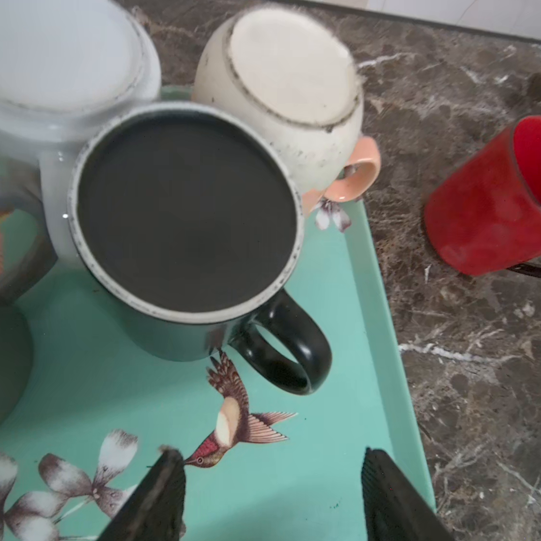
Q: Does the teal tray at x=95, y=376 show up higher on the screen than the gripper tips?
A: yes
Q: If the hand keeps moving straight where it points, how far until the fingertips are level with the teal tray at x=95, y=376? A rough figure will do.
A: about 7 centimeters
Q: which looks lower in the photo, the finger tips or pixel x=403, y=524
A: pixel x=403, y=524
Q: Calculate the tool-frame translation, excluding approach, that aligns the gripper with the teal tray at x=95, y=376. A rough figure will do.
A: left: 9 centimeters, then down: 3 centimeters
